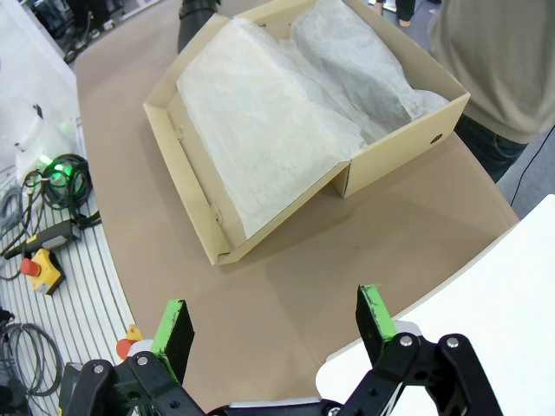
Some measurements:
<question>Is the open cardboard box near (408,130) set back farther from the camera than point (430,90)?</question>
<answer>no</answer>
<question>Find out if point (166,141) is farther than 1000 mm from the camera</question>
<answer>no</answer>
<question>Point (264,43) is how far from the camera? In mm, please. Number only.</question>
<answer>411</answer>
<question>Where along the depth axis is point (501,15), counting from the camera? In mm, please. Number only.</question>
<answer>345</answer>
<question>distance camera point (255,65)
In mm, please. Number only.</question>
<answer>413</answer>
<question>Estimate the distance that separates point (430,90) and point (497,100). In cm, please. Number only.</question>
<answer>19.8</answer>
